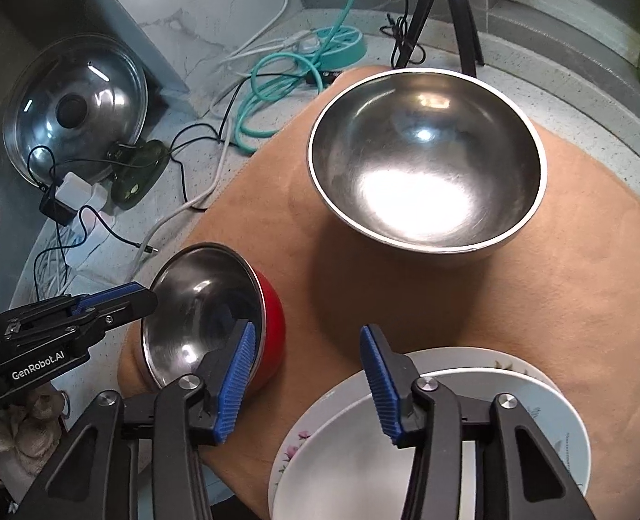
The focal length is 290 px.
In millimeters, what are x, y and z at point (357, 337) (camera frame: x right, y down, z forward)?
(25, 52, 185)

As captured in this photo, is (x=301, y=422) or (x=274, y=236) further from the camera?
(x=274, y=236)

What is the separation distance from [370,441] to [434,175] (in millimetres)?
177

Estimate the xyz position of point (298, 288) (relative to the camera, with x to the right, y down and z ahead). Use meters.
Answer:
(-0.016, 0.021, 0.210)

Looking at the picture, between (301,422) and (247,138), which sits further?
(247,138)

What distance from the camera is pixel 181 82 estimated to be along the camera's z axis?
35.3 centimetres

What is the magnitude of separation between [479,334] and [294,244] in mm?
153

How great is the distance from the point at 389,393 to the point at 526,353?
13.9 centimetres

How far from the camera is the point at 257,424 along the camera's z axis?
0.182 meters

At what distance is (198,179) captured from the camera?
1.117 feet

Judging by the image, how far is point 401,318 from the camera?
7.13 inches

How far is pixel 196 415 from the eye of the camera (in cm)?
6.3

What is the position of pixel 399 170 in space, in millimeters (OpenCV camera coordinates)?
(56, -62, 187)

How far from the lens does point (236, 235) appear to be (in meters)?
0.246

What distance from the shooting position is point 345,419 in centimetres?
12.4

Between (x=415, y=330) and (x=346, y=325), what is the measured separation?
4.7 centimetres

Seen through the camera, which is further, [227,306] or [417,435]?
[227,306]

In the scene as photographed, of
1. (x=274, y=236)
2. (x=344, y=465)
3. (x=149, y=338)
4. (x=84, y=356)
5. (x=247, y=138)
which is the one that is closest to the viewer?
(x=84, y=356)

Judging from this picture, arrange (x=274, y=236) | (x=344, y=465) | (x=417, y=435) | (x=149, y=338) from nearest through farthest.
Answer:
(x=417, y=435), (x=344, y=465), (x=149, y=338), (x=274, y=236)

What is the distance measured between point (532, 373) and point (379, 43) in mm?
481

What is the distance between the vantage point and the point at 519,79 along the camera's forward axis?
264 millimetres

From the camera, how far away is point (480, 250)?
11.8cm

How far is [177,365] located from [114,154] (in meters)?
0.424
